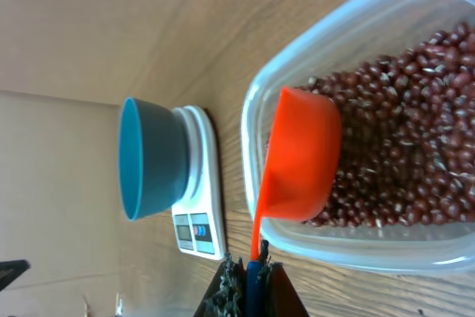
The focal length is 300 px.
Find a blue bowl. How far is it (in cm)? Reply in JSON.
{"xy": [152, 136], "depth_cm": 35.4}
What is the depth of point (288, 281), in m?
0.08
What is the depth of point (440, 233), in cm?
14.4
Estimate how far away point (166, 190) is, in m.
0.38
